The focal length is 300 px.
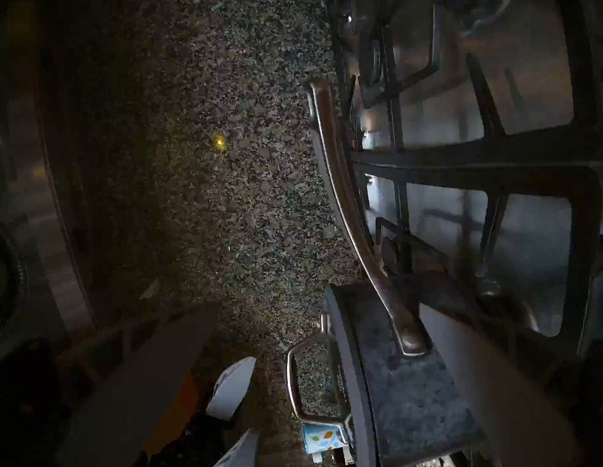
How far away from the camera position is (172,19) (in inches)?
20.67

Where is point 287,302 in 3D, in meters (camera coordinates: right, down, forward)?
(-0.033, 0.157, 0.678)

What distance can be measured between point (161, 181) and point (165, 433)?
49.3 cm

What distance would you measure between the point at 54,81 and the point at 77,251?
353mm

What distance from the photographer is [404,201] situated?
32.6cm

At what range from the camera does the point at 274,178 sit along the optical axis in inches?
24.07

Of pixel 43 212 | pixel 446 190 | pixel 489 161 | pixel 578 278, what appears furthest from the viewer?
pixel 43 212

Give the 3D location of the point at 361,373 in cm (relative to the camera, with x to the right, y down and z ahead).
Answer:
(3.4, 8.3, 17.0)

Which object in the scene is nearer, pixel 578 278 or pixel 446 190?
pixel 578 278

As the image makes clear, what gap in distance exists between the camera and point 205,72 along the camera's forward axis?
0.56 meters

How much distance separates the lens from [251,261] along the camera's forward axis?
650 mm

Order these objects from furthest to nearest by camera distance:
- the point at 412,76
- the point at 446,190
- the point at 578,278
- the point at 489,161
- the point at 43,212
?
the point at 43,212 → the point at 412,76 → the point at 446,190 → the point at 489,161 → the point at 578,278

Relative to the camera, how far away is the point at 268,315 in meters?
0.68

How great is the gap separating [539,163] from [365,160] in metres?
0.33

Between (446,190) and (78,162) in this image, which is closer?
(446,190)

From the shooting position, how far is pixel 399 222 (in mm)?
354

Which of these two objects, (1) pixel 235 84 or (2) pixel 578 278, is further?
(1) pixel 235 84

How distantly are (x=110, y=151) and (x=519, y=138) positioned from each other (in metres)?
0.68

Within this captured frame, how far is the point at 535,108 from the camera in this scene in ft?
0.41

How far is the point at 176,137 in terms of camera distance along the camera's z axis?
580mm

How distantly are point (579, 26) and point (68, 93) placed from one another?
30.39 inches

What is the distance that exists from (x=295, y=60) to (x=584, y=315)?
60.3 cm

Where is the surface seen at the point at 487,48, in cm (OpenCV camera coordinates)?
(10.7, -10.8, 14.9)
